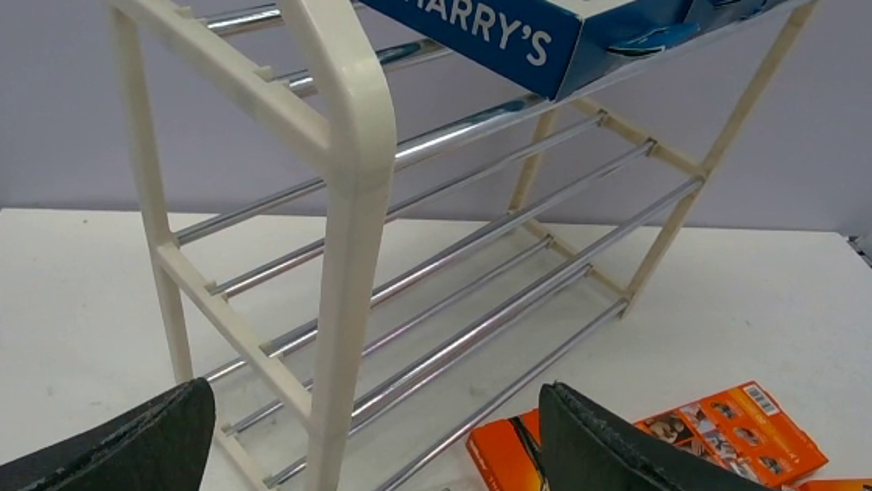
Which side should the chrome rod seen at <458, 432> be moved toward, right or left in this photo, to come in line with the gripper? Answer: Left.
Are the fingers to the right of the blue box seen at <548, 14>? Yes or no? Answer: No.
As seen in the frame, should the chrome rod seen at <458, 432> be carried up or down to reach the blue box seen at <548, 14>? Answer: Up.
In this wrist-camera image, is the chrome rod seen at <458, 432> farther from the camera than the blue box seen at <548, 14> or closer to it? Answer: Farther.
